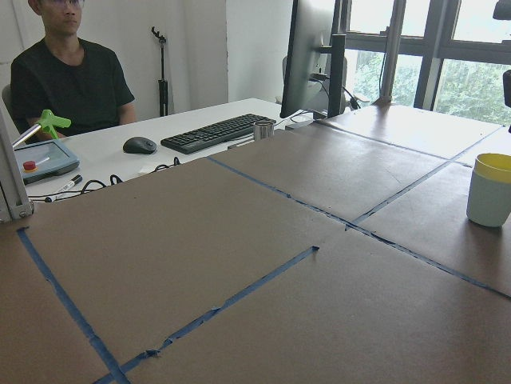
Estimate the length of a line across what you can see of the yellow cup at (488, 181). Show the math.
Actual size ≈ 11.5 cm
Opposite edges: (488, 154), (488, 226)
Size in pixels = 226 - 154 = 72 px
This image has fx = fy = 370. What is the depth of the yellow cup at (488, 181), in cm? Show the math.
Depth = focal length · actual size / size in pixels = 370 · 11.5 / 72 = 59.1 cm
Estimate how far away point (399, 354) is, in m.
0.38
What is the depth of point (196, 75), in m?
2.50
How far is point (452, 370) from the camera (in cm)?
36.2
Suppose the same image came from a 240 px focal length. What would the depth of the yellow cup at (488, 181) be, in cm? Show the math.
Depth = focal length · actual size / size in pixels = 240 · 11.5 / 72 = 38.3 cm
